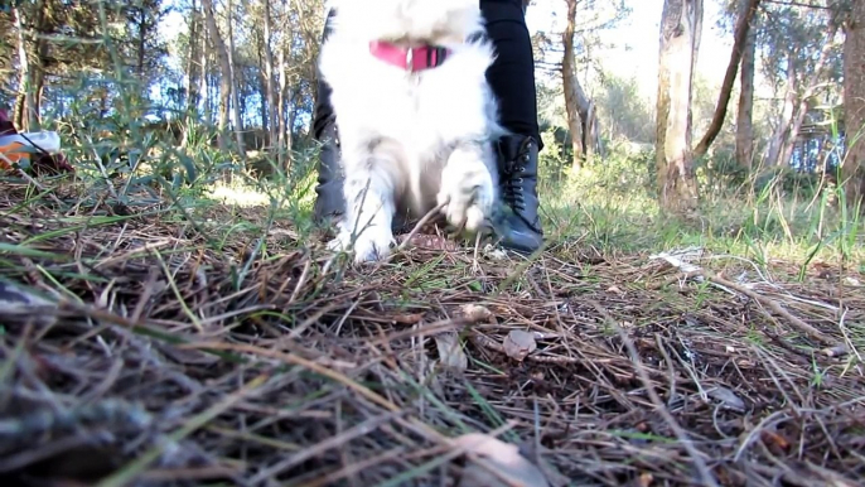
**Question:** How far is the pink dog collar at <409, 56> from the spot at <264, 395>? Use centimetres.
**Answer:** 74.4 centimetres

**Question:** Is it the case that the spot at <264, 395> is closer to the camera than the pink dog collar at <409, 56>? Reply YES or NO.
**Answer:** YES

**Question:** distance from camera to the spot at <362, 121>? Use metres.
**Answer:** 1.121 metres

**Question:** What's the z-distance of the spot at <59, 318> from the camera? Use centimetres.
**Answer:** 49.4 centimetres

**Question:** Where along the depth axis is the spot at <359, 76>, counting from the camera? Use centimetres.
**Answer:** 110.9 centimetres

